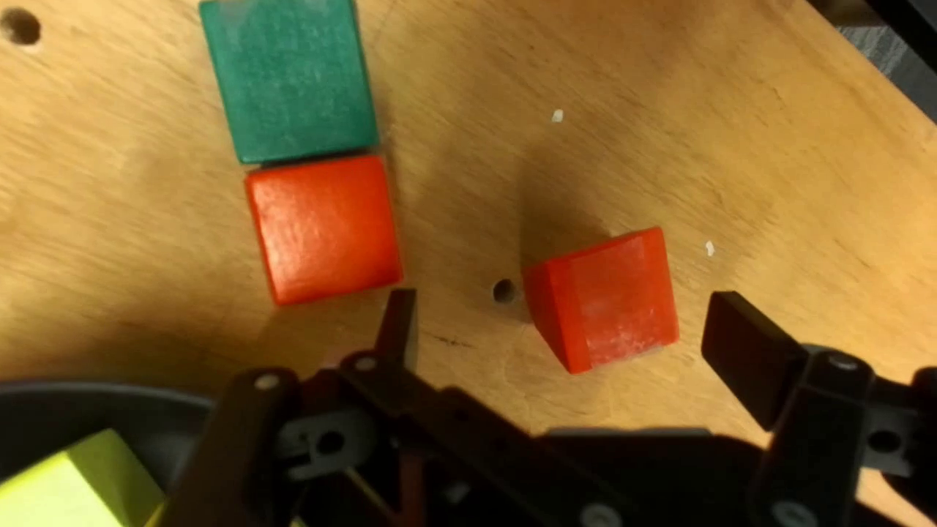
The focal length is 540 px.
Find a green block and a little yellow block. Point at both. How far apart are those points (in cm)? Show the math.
Green block: pixel (284, 42), depth ~ 13.5 cm
Little yellow block: pixel (89, 487), depth ~ 13.9 cm
Difference in the image plane ~ 12.5 cm
Depth difference = 13.9 - 13.5 = 0.4 cm
Straight-line distance = sqrt(difference in the image plane**2 + depth difference**2) = sqrt(12.5**2 + 0.4**2) = 12.5 cm
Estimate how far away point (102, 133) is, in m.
0.152
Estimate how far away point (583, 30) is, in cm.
18.3
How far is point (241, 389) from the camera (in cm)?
10.3
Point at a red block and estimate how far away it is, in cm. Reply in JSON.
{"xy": [600, 290], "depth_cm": 16.0}
